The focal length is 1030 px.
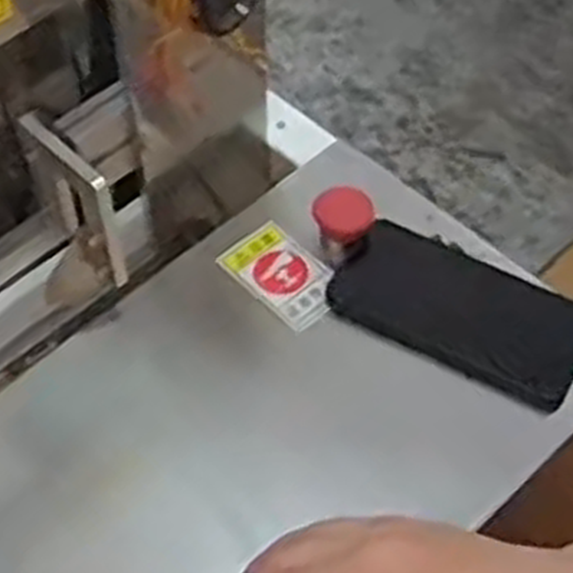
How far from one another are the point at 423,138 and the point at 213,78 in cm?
111.6

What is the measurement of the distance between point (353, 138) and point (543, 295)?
1.195 meters

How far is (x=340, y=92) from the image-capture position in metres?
1.858

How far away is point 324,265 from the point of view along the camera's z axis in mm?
676

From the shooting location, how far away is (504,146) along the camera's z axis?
5.977ft

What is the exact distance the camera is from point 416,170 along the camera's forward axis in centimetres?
176.1

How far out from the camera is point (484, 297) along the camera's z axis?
0.649 metres

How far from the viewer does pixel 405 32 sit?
6.499 ft

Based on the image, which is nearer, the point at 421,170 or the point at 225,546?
the point at 225,546

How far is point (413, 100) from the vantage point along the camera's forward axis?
183.0 cm

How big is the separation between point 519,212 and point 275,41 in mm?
535

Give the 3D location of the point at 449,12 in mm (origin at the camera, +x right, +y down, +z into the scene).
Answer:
(307, -515, 1967)

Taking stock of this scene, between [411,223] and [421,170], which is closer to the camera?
[411,223]

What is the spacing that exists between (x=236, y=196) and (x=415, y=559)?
0.522 meters

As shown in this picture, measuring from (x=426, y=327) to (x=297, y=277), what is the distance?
0.299ft

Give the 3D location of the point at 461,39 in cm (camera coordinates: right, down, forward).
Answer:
(32.9, -46.5, 197.3)

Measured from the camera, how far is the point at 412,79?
73.37 inches

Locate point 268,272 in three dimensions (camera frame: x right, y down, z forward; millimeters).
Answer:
(-12, -9, 670)

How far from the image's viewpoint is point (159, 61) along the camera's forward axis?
0.692 metres

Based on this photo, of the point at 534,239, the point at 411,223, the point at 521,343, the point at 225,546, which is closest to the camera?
the point at 225,546

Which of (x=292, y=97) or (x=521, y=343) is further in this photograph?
(x=292, y=97)

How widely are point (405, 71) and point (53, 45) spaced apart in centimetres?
126.1

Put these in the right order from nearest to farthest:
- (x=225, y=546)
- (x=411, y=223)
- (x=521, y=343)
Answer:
1. (x=225, y=546)
2. (x=521, y=343)
3. (x=411, y=223)
